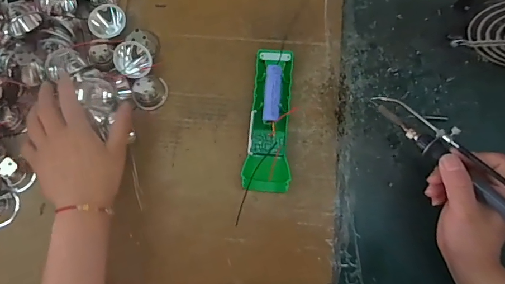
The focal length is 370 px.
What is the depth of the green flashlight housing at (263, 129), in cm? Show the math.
Opposite edges: (274, 50), (264, 191)
True size ≈ 16.3 cm
Apparent size = √((274 - 264)² + (191 - 50)²) = 141 px
Distance from the camera = focal length × true size / apparent size = 370 × 16.3 / 141 = 42.8 cm
